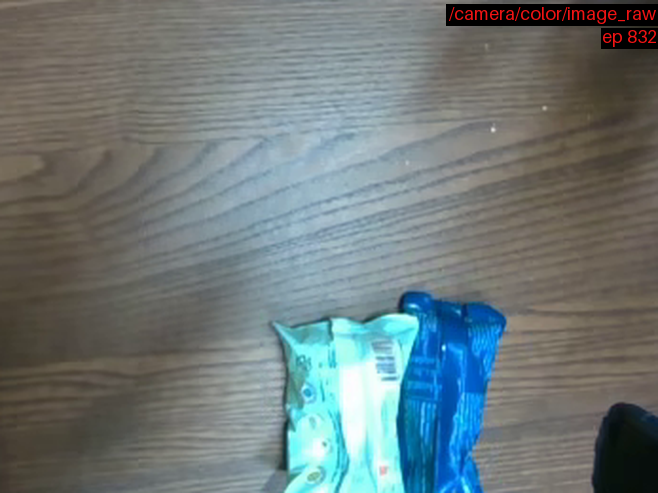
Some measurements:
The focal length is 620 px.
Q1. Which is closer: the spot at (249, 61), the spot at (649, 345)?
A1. The spot at (249, 61)

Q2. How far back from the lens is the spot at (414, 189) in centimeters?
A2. 39.3 cm

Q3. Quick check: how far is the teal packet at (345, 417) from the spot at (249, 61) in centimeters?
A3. 21.8 cm

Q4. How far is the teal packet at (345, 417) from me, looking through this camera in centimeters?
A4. 35.5 cm

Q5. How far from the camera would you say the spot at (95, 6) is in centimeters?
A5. 35.0 cm

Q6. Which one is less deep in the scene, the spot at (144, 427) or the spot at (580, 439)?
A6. The spot at (144, 427)

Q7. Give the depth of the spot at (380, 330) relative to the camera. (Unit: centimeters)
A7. 37.6 cm

